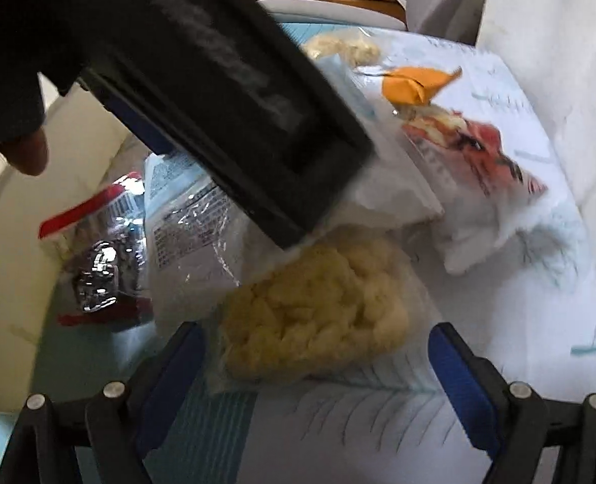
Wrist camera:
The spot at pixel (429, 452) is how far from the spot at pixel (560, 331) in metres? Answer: 0.102
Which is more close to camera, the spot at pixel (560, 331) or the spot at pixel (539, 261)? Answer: spot at pixel (560, 331)
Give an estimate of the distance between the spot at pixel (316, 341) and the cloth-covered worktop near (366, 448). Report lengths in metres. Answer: 0.057
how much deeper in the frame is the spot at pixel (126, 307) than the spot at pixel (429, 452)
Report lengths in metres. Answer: 0.035
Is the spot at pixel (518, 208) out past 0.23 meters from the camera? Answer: no
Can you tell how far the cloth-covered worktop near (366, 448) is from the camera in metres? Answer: 0.111
